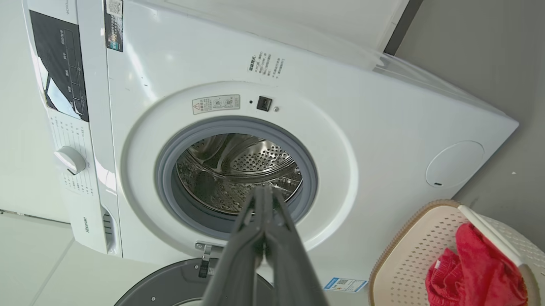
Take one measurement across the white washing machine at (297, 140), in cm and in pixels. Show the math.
Actual size ≈ 83.8 cm
Edges: (62, 183), (490, 105)
Apparent size = sqrt((490 - 62)^2 + (183 - 105)^2) = 435 px
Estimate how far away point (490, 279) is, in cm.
39.1
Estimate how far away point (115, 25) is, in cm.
33.6
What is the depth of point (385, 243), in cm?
62.9
